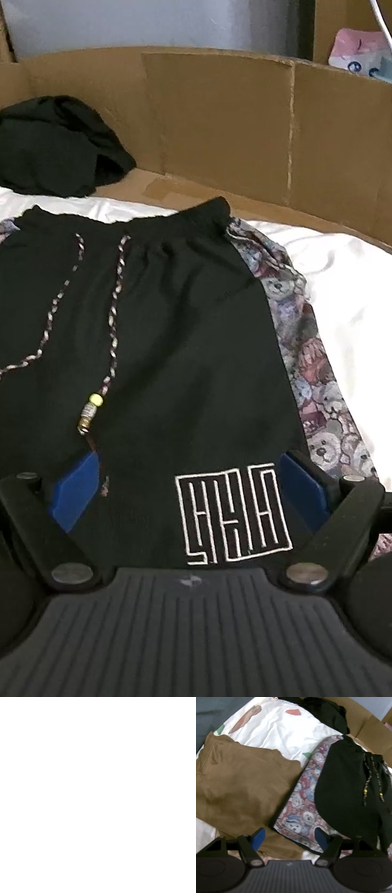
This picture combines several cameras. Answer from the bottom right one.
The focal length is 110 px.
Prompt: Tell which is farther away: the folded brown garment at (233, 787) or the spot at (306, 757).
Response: The spot at (306, 757).

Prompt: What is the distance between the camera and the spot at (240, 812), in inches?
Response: 8.5 in.

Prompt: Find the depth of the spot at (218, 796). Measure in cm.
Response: 22.0 cm.

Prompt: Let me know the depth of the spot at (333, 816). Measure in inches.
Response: 11.4 in.

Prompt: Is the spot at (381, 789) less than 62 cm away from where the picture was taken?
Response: Yes.

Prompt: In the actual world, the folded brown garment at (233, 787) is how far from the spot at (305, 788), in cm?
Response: 17.5 cm.

